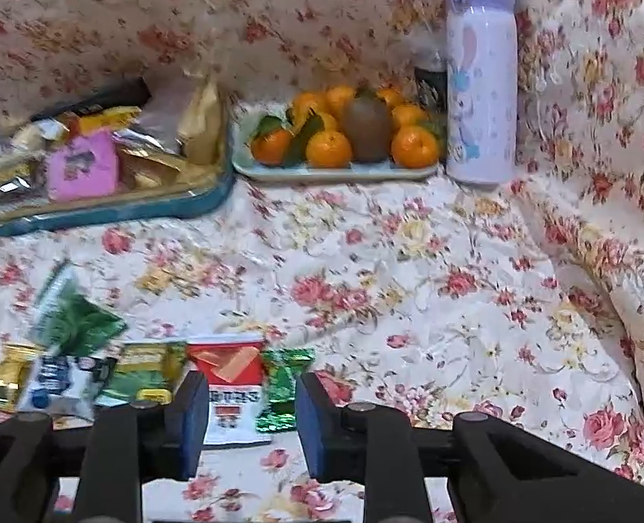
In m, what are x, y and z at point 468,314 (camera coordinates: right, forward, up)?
(0.099, 0.336, -0.035)

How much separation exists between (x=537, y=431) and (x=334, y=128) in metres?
0.316

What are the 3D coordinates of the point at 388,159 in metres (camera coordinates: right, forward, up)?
(0.064, 0.474, 0.095)

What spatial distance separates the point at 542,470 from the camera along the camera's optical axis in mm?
75

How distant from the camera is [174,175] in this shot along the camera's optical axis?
425mm

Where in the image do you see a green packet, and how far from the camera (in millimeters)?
[142,375], 284 millimeters

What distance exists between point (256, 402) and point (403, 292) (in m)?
0.132

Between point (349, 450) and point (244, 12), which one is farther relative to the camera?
point (244, 12)

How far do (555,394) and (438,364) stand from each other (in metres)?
0.078

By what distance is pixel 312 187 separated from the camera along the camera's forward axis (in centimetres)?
44.9

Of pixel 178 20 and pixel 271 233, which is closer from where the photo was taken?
pixel 271 233

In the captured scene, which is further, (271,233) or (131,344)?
(271,233)

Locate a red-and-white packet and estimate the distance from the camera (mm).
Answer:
(231, 385), 293 mm

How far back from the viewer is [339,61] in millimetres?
507

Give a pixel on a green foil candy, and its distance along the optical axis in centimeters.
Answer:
[281, 388], 28.5 centimeters

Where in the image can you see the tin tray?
(200, 203)

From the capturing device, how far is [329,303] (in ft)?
1.161

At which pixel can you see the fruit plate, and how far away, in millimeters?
[338,172], 438 millimeters

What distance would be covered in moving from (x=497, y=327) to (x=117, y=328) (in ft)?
0.847

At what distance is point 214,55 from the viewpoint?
19.86 inches

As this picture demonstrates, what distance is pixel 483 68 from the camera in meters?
0.395

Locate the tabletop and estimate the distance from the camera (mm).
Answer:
(413,289), 359 mm

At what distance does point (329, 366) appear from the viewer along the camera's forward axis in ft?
1.016
